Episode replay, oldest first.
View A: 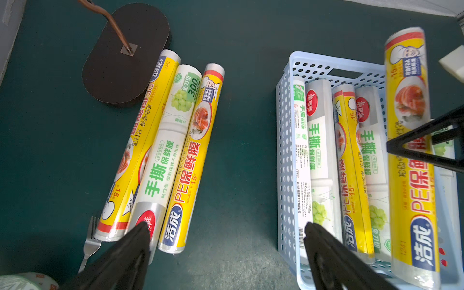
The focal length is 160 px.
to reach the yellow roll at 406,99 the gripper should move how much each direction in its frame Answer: right 9.1 inches; up 1.4 inches; forward 5.8 inches
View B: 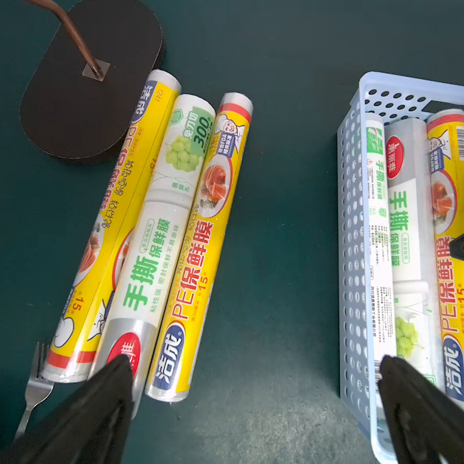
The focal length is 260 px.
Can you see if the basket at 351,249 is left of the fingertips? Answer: nope
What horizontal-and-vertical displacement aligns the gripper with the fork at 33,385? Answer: left 8.5 inches; down 6.0 inches
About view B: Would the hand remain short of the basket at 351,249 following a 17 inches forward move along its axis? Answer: nope
